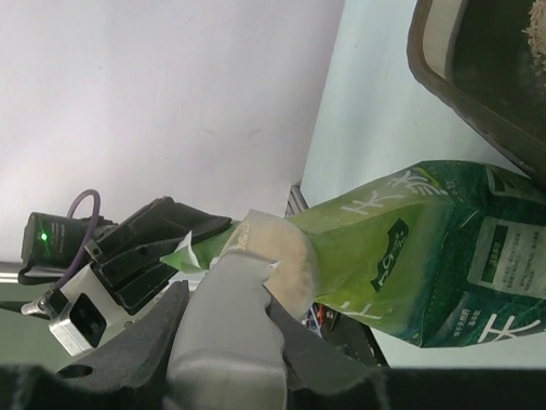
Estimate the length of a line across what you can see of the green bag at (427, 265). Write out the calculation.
Actual size ~ 12.6 cm
Endpoints: (427, 162), (427, 346)
Size in the image = 346 - 162 = 184 px
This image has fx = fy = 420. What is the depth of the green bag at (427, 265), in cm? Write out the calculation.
Depth = focal length * actual size / size in the image = 420 * 12.6 / 184 = 28.8 cm
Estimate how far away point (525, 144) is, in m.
0.243
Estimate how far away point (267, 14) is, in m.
0.817
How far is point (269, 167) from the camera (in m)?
0.999
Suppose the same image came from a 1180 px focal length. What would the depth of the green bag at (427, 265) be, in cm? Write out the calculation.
Depth = focal length * actual size / size in the image = 1180 * 12.6 / 184 = 80.8 cm
